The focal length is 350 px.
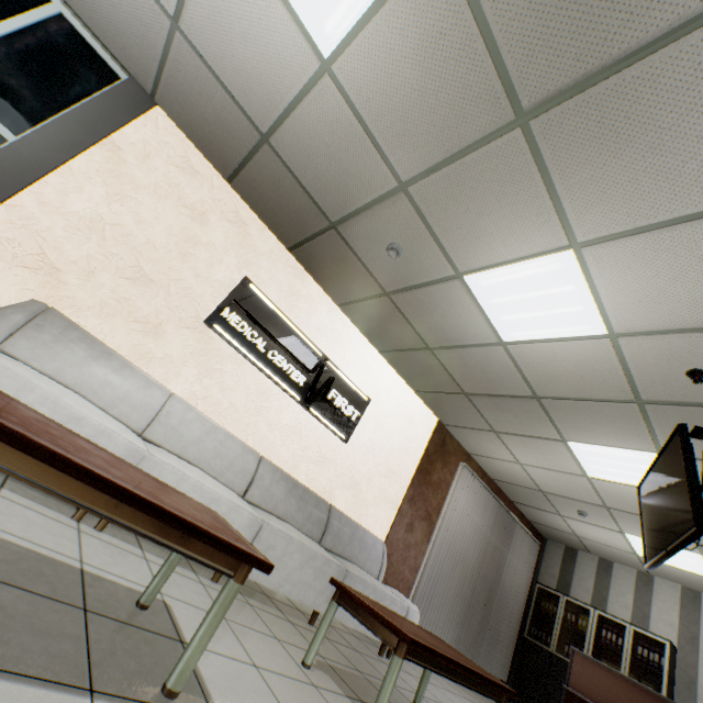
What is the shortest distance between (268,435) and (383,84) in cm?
359

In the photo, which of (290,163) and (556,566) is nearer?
(290,163)

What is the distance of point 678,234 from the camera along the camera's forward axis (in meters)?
2.24

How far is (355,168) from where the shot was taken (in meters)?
3.05

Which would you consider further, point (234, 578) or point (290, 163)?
point (290, 163)

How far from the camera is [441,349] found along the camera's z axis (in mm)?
4531

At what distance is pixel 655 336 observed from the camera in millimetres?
2885

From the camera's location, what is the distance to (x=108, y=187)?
333cm

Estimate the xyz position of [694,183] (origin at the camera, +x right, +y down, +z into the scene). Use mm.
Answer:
(1965, -959, 2012)

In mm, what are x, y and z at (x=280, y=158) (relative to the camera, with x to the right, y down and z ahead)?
(-683, -1860, 3391)

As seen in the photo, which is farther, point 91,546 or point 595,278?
point 595,278

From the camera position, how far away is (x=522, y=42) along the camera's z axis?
6.25ft

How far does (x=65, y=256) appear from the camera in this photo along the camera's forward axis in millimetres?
3107

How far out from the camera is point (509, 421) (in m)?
5.08

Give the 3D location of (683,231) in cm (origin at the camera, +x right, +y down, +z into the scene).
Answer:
(210, -76, 222)

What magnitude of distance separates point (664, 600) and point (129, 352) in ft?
32.5

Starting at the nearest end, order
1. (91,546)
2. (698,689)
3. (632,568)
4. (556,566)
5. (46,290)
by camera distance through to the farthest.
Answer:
(91,546), (46,290), (698,689), (632,568), (556,566)

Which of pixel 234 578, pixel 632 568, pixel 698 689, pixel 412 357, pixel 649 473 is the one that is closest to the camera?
pixel 234 578

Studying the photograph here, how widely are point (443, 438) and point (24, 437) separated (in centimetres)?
603

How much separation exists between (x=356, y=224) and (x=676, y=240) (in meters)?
2.48

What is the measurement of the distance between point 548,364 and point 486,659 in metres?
6.36

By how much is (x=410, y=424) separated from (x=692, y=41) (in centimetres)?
497

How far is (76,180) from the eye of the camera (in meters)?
3.18
